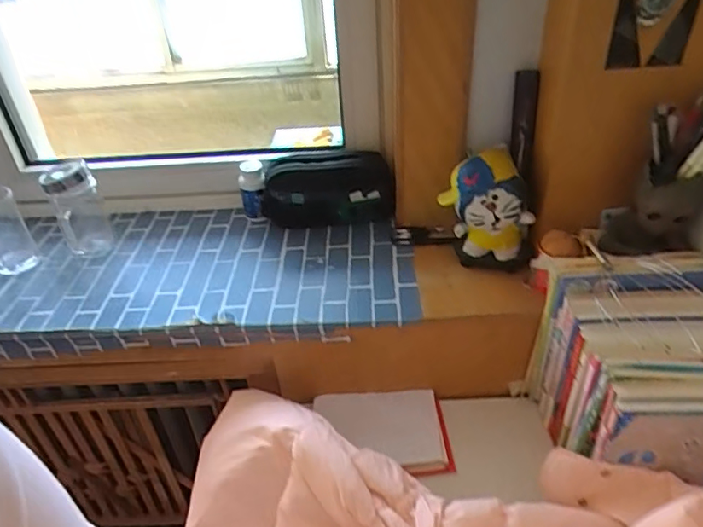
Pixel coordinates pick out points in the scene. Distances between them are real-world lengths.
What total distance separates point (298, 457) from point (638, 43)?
25.31 inches

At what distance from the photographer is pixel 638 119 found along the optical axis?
0.704 metres

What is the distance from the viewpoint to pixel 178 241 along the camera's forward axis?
3.020 feet

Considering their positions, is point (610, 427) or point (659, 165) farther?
point (659, 165)

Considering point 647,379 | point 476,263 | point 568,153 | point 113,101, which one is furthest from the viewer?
point 113,101

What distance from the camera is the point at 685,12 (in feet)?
2.044

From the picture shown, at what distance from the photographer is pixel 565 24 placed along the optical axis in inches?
26.29

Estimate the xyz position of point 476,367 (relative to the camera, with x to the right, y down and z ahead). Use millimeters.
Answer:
(191, 160, 822)

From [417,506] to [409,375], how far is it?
233mm

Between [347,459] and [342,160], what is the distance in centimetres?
47.6

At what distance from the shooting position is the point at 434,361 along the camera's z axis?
81.3 centimetres

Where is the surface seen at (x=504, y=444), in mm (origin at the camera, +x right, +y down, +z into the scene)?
(249, 295, 874)

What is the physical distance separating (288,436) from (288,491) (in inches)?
2.53

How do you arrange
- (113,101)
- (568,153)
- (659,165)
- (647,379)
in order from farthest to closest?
(113,101) > (568,153) > (659,165) > (647,379)

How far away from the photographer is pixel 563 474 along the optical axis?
65.6 cm

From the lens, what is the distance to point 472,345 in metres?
0.793

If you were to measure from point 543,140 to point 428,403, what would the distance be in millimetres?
424

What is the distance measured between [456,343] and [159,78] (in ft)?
4.269

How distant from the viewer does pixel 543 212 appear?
0.795m

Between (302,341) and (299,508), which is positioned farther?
(302,341)

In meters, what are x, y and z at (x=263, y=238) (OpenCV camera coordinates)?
(-0.155, -0.044, 0.943)

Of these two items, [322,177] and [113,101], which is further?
[113,101]

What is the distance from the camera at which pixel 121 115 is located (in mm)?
1744
